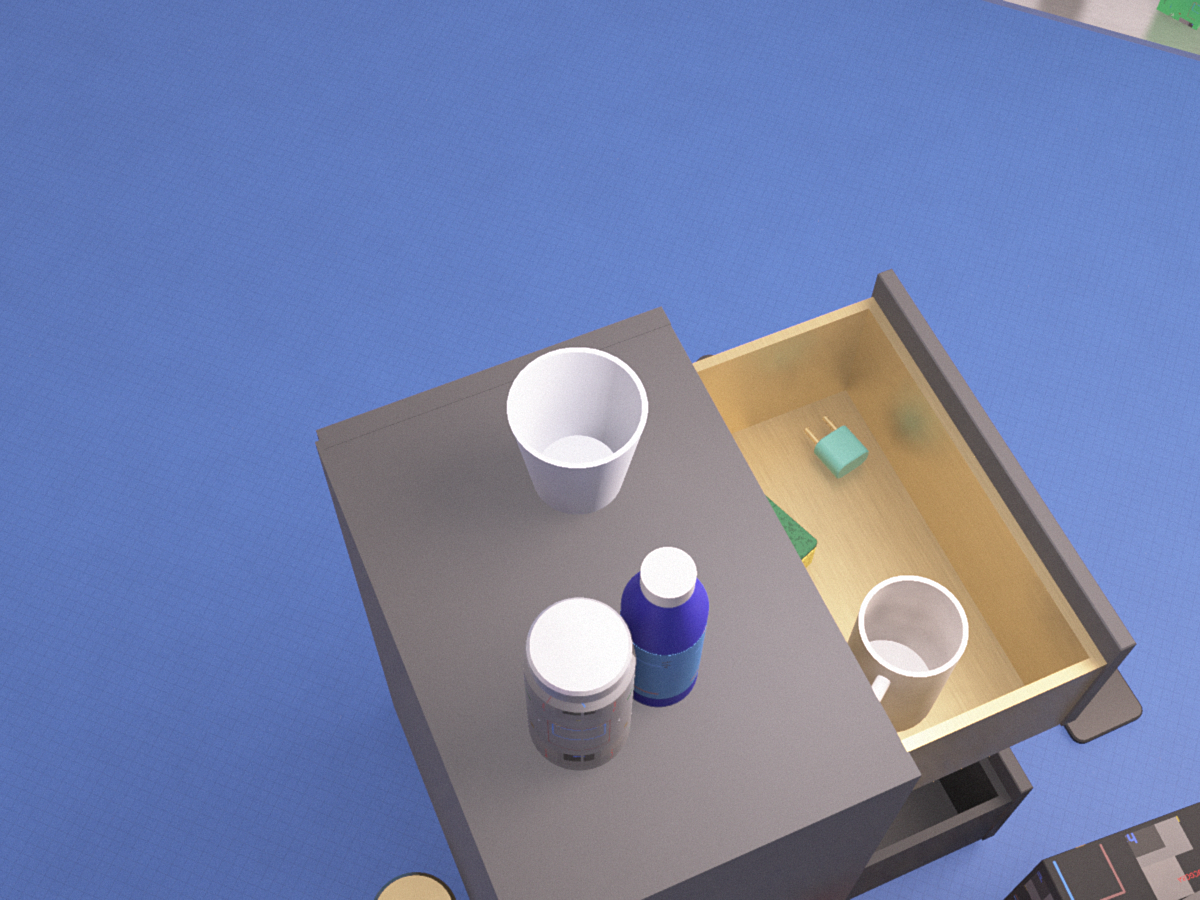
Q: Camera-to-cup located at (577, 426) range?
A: 3.4 feet
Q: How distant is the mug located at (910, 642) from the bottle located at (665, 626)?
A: 1.1 feet
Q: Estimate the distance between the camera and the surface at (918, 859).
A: 4.4 feet
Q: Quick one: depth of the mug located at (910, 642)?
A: 3.7 feet
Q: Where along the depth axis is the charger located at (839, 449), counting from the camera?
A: 3.9 feet
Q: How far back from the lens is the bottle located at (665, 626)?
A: 2.8 feet
